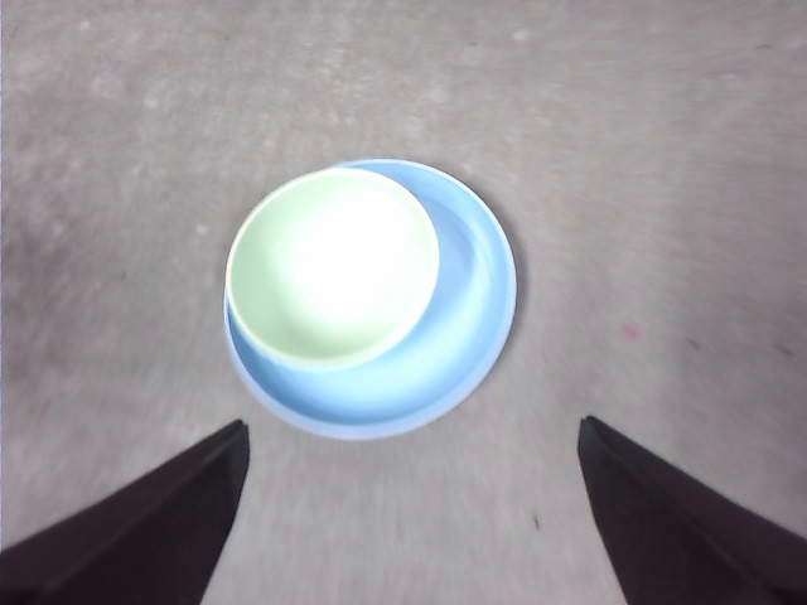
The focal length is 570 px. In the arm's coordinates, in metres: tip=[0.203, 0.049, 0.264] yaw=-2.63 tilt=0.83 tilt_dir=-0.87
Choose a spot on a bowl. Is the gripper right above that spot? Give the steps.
Bowl: pixel (332, 266)
Going straight down, the gripper lands at: (495, 523)
Gap right in the picture: about -0.110 m
Gap up in the picture: about 0.179 m
Picture right, in the arm's axes = (cos(yaw), sin(yaw)) = (cos(-2.63), sin(-2.63)) = (-0.872, -0.490)
Picture up, in the arm's axes = (-sin(yaw), cos(yaw)) = (0.490, -0.872)
Move = gap right * picture right + gap up * picture up = -0.110 * (-0.872, -0.490) + 0.179 * (0.490, -0.872) = (0.184, -0.102) m
Target = tip + move = (0.203, 0.049) + (0.184, -0.102) = (0.387, -0.053) m
Distance to move = sqrt(0.184^2 + (-0.102)^2) = 0.210 m
Lined up (within 0.02 m)? 0.210 >= 0.02, so no
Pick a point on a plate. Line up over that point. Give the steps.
Plate: pixel (460, 328)
Going straight down, the gripper lands at: (495, 523)
Gap right in the picture: about -0.016 m
Gap up in the picture: about 0.125 m
Picture right, in the arm's axes = (cos(yaw), sin(yaw)) = (cos(-2.63), sin(-2.63)) = (-0.872, -0.490)
Picture up, in the arm's axes = (-sin(yaw), cos(yaw)) = (0.490, -0.872)
Move = gap right * picture right + gap up * picture up = -0.016 * (-0.872, -0.490) + 0.125 * (0.490, -0.872) = (0.075, -0.101) m
Target = tip + move = (0.203, 0.049) + (0.075, -0.101) = (0.278, -0.052) m
Distance to move = sqrt(0.075^2 + (-0.101)^2) = 0.126 m
Lined up already (within 0.02 m)? 0.126 >= 0.02, so no
